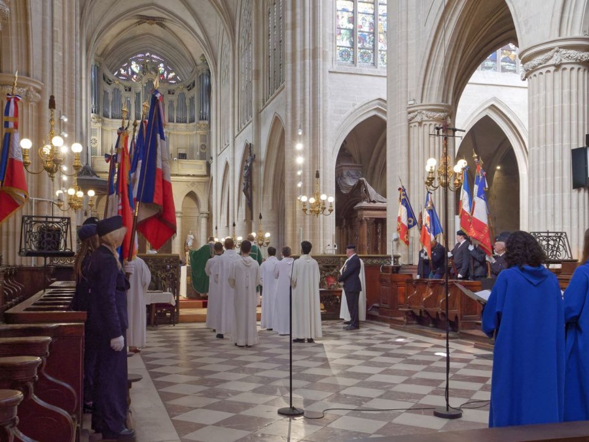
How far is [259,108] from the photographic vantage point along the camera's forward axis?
26769 millimetres

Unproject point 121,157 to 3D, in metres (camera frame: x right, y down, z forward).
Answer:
(-1.67, -0.61, 5.80)

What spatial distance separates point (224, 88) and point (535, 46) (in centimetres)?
2572

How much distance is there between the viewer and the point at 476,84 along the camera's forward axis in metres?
21.7

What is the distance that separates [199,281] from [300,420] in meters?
9.34

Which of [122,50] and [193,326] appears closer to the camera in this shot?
[193,326]

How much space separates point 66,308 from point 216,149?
32.5 meters

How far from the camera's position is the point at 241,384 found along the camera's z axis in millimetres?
6199

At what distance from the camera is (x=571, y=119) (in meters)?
10.4

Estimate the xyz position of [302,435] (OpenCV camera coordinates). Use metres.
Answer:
(0.05, 1.55, 4.41)

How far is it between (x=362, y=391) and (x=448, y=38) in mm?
10648

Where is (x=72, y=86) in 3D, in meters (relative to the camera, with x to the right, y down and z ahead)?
(-6.45, -3.93, 17.45)

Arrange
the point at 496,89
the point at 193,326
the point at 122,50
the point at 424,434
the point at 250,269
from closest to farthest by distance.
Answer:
the point at 424,434
the point at 250,269
the point at 193,326
the point at 496,89
the point at 122,50

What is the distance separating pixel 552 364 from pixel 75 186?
448 inches

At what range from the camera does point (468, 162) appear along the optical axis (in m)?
25.2

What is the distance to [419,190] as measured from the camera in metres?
14.8

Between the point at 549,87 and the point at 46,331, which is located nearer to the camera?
the point at 46,331

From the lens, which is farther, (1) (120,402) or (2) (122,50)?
(2) (122,50)

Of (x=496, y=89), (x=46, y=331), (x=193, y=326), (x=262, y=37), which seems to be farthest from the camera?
(x=262, y=37)

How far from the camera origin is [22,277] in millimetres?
9248

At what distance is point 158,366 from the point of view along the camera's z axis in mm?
7221

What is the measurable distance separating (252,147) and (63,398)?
24.0 meters

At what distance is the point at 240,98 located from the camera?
3107cm
